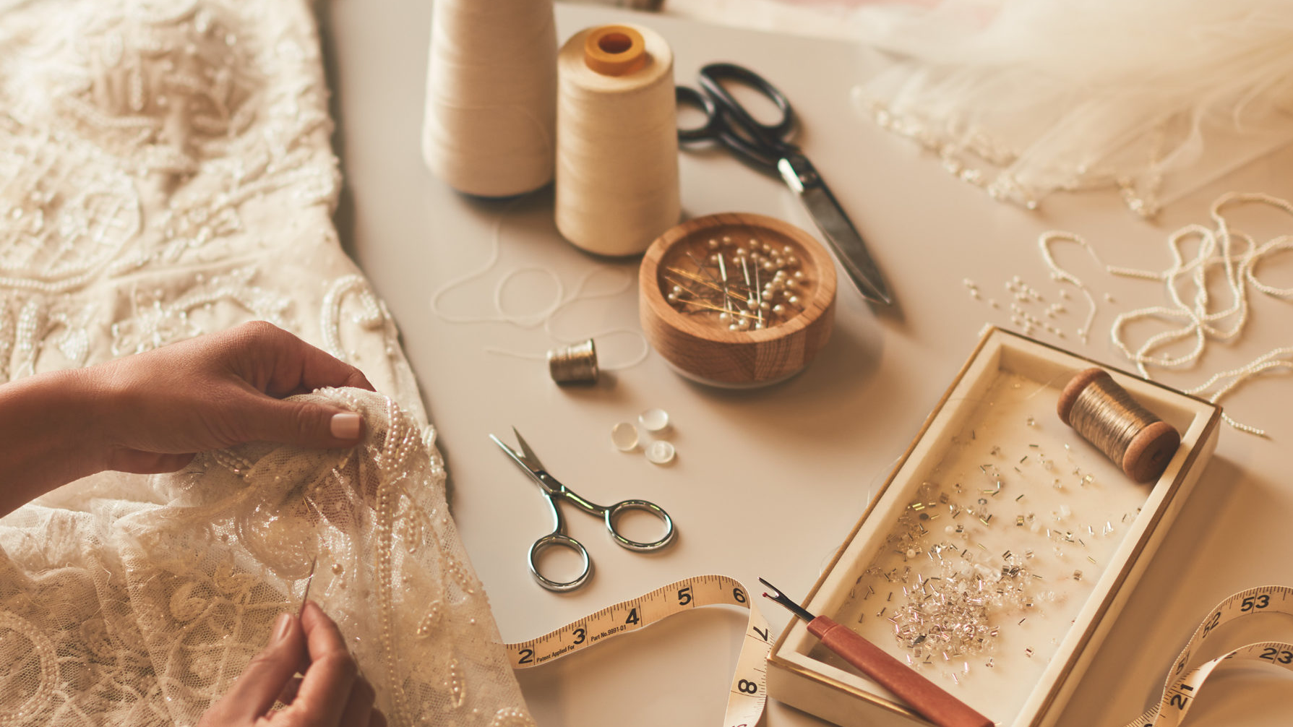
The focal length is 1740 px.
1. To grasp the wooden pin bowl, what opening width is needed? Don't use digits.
ten centimetres
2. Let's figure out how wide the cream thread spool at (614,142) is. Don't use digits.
six centimetres
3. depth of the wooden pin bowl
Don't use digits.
eighty-five centimetres
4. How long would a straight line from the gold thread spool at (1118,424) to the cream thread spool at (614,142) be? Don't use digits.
twenty-nine centimetres
